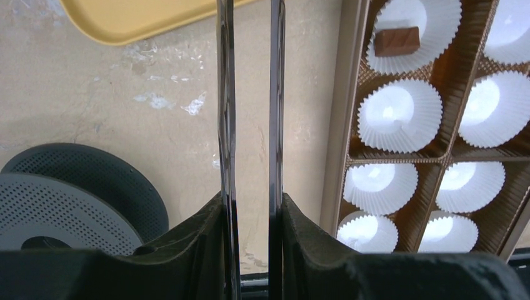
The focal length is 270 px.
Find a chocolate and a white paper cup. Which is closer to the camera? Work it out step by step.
Chocolate: at (396, 42), depth ≈ 22.9 cm
White paper cup: at (495, 117), depth ≈ 26.1 cm
Comparison: 22.9 < 26.1
Closer: chocolate
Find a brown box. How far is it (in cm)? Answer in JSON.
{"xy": [460, 65], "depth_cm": 22.5}
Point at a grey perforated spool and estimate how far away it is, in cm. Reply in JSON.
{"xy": [50, 209], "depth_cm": 24.6}
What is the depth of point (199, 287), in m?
0.074
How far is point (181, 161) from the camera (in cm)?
30.2
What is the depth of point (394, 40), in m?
0.229
